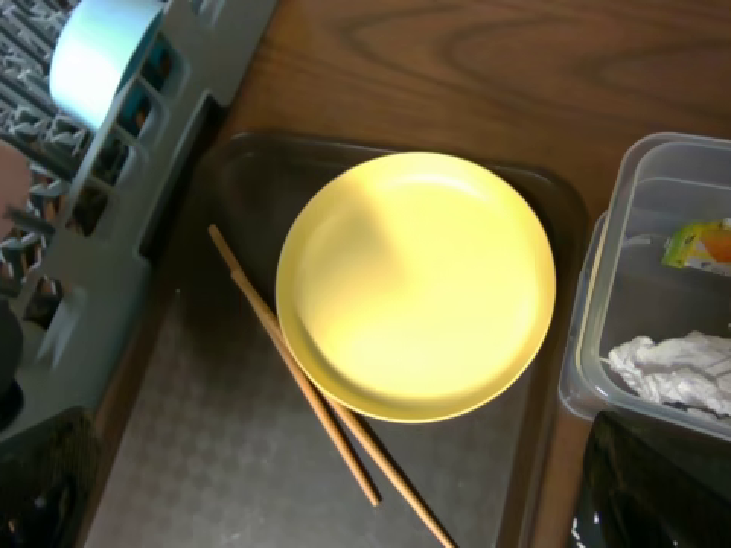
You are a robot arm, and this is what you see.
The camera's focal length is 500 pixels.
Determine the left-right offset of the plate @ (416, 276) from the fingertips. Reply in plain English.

The sideways correction needed to align the end effector with the plate @ (416, 276) is 5.6 cm right.

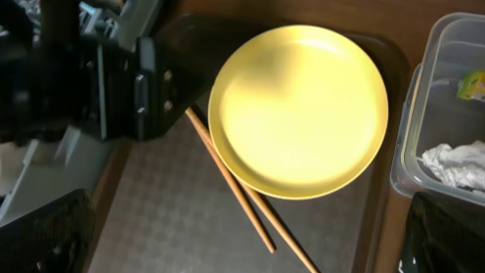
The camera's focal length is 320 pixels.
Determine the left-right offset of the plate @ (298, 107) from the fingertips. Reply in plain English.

The sideways correction needed to align the end effector with the plate @ (298, 107) is 5.5 cm right.

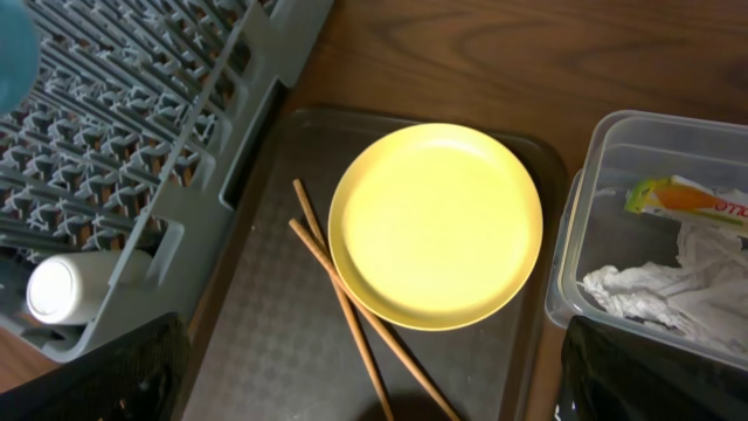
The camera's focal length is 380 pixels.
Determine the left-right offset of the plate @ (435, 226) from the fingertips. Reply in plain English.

The sideways correction needed to align the end effector with the plate @ (435, 226) is 5.7 cm right.

